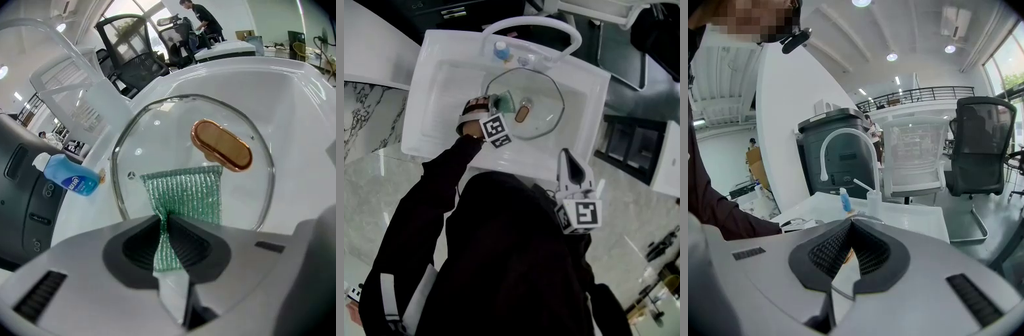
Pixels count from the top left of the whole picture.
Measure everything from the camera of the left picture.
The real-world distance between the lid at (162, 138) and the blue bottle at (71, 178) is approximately 176 mm.
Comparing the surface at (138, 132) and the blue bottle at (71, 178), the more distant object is the surface at (138, 132).
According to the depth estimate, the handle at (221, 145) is 91 mm from the camera.
